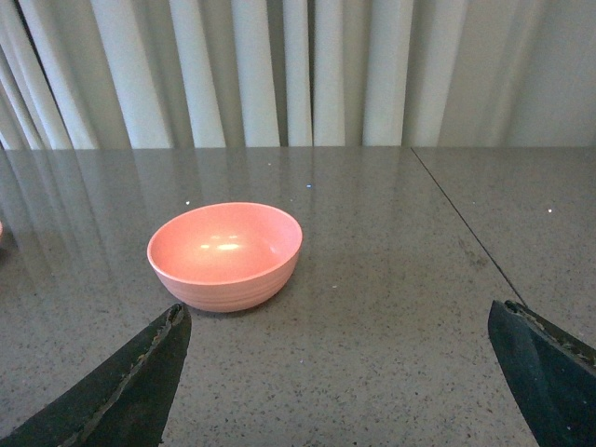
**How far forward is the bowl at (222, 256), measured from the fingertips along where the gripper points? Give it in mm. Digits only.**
245

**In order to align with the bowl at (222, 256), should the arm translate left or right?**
left

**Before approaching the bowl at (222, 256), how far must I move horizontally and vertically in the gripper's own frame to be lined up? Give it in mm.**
89 to the left, 151 down

